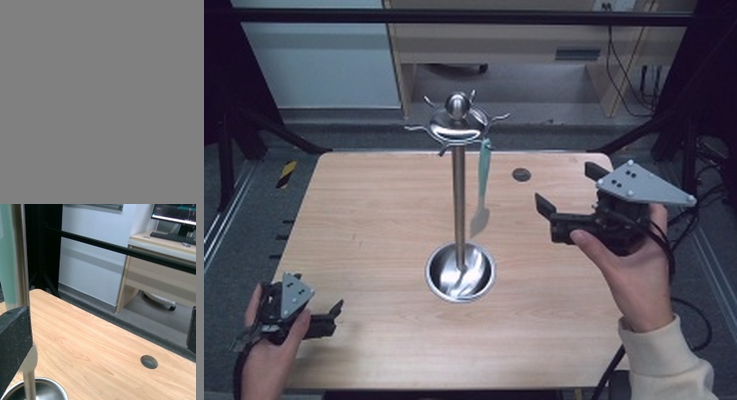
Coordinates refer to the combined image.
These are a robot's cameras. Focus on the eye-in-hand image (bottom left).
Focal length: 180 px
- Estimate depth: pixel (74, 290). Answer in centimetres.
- About 193.5 cm from the camera.
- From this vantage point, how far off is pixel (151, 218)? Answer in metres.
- Depth: 1.607 m.
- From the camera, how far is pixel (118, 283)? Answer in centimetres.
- Its depth is about 162.5 cm.
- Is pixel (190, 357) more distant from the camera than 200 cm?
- no
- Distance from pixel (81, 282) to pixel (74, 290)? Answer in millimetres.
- approx 145 mm
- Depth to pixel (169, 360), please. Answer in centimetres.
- Looks like 52.0 cm.
